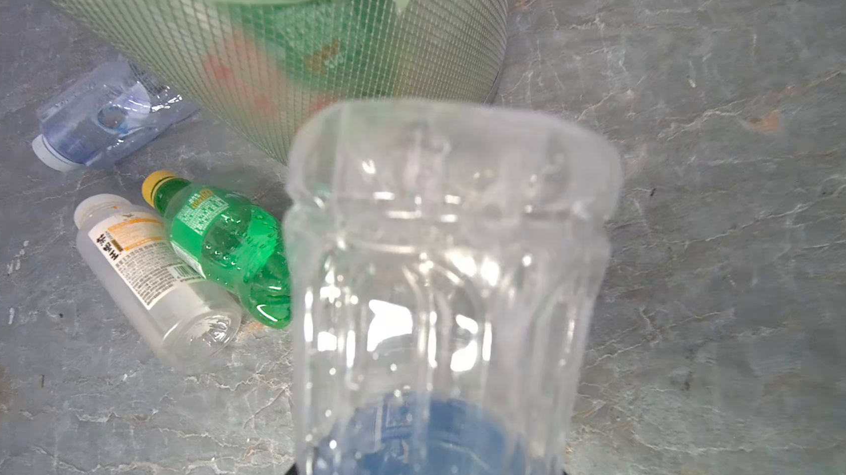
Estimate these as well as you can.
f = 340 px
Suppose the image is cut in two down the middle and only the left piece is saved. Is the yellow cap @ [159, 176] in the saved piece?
yes
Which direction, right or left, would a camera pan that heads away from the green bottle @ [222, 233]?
right
